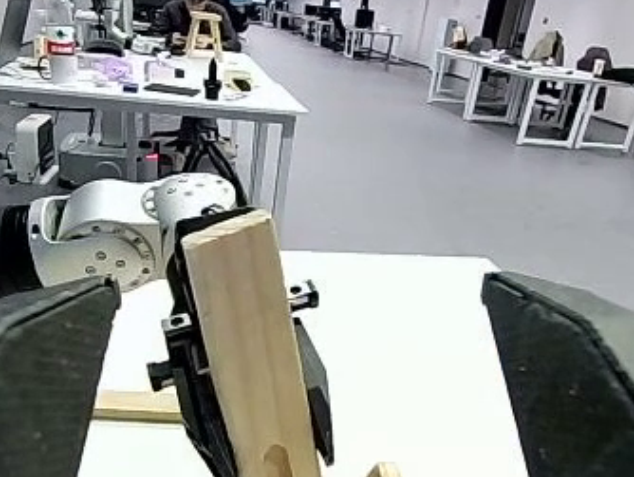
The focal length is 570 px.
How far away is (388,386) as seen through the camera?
0.570 metres

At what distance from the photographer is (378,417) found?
526mm

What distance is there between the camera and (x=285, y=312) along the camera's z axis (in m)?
0.207

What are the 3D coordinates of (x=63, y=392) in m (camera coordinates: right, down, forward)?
(-0.036, 0.022, 0.079)

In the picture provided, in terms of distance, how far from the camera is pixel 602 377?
66mm

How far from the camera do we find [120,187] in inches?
13.63

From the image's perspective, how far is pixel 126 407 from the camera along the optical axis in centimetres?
47.7

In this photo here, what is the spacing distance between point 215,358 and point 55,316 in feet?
0.428

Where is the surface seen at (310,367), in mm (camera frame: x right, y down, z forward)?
(-3, 57, 250)

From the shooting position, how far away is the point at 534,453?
3.31 inches

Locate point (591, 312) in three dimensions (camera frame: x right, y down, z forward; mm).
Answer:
(35, 9, 75)

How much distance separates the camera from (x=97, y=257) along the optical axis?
33.1cm

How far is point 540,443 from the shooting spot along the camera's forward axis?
0.266 feet
